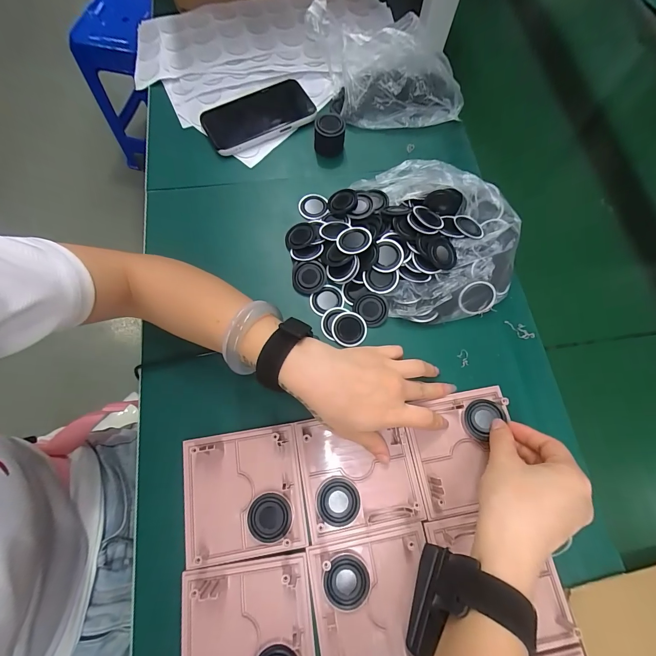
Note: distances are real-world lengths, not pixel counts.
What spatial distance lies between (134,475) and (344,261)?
1.229ft

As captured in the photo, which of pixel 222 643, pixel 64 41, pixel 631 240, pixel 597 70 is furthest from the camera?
pixel 64 41

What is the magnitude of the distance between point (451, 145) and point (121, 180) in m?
1.530

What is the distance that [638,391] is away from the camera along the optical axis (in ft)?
1.199

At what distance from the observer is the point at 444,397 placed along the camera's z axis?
33.3 cm

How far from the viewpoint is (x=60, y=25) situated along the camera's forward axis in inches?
38.93

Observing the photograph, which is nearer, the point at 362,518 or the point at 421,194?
the point at 362,518

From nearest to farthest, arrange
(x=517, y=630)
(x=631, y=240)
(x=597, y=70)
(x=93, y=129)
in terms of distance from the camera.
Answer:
(x=517, y=630), (x=631, y=240), (x=597, y=70), (x=93, y=129)

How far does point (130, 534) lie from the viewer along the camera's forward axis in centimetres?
35.4

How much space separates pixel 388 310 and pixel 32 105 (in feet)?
5.489

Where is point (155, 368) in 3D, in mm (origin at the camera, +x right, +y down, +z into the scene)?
(-183, 43, 342)

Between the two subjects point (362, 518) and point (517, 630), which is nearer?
point (517, 630)

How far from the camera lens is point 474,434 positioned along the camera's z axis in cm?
32.0

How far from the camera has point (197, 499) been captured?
30.1cm

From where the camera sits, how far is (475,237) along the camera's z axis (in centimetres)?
37.3

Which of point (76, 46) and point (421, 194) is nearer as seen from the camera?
point (421, 194)

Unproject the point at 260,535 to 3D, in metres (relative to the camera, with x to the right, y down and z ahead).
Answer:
(-0.060, 0.184, 0.287)

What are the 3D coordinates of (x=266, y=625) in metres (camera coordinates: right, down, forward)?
(-0.052, 0.250, 0.272)

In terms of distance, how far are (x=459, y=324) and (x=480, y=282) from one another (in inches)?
2.02

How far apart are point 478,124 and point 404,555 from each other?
2.205ft

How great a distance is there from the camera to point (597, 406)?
1.198ft

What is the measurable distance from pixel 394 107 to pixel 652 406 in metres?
0.483

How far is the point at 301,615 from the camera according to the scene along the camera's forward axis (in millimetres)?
274
